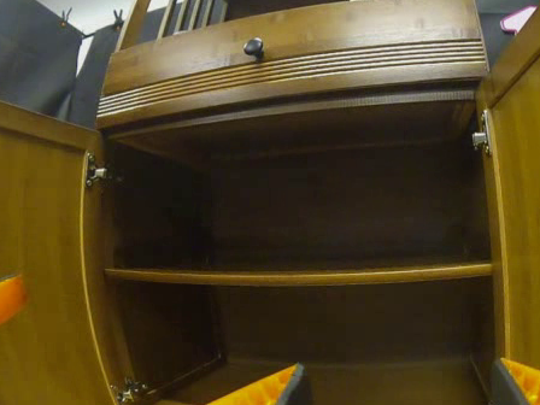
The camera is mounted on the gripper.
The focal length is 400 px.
The small knob located at column 254, row 47 is at a depth of forty-five centimetres.
Between the surface at column 301, row 118 and the surface at column 529, row 234, the one that comes first in depth is the surface at column 529, row 234.
The distance from the surface at column 301, row 293 to the small knob located at column 254, row 47 is fifty-five centimetres.
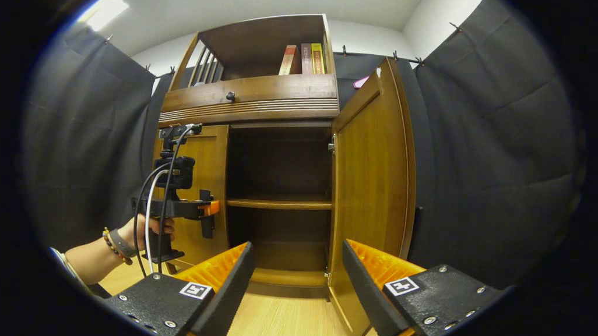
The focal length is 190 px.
The shoe cabinet located at column 267, row 175 is at a depth of seventy-nine centimetres.
Between the shelf located at column 278, row 203 and the surface at column 161, row 47, the one that comes first in depth is the shelf located at column 278, row 203.
The distance from the shelf located at column 278, row 203 to the surface at column 435, row 142 is ninety-nine centimetres.
